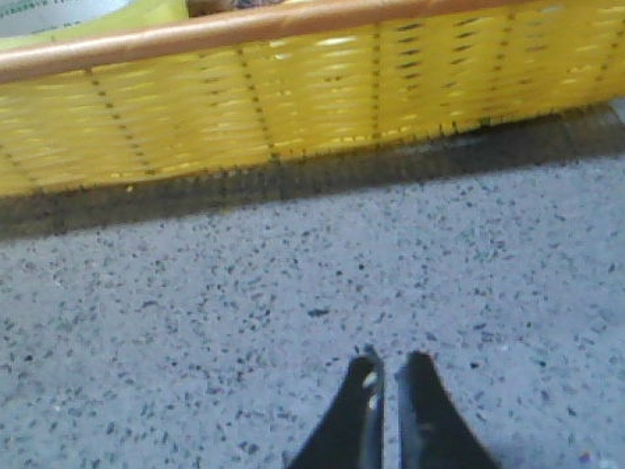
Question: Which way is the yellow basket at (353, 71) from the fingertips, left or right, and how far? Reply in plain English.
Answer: 9 mm left, approximately.

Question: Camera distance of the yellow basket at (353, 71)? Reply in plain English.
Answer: Looks like 209 mm.

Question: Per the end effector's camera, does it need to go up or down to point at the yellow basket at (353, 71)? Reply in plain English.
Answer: Move the hand up.

